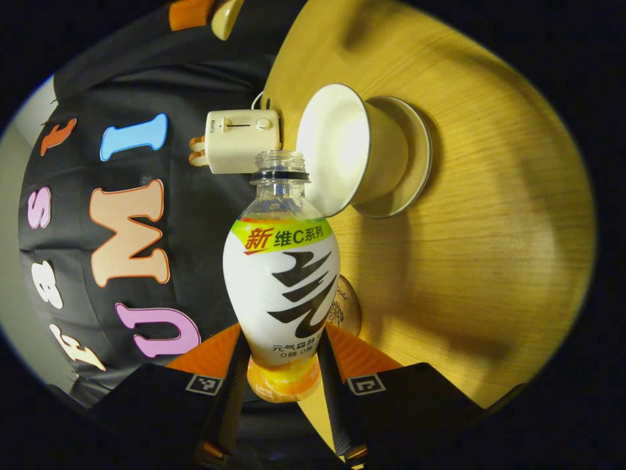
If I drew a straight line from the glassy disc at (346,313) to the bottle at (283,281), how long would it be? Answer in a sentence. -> Measured in 3D, the distance from the glassy disc at (346,313) to the bottle at (283,281) is 14.5 centimeters.
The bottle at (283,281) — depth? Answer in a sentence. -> The camera sees the bottle at (283,281) at a depth of 7.9 centimeters.
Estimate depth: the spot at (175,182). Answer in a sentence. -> Looking through the camera, the spot at (175,182) is about 54.1 centimeters away.
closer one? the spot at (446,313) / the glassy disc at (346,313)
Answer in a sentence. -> Weighing the spot at (446,313) against the glassy disc at (346,313) for camera distance, the nearer is the spot at (446,313).
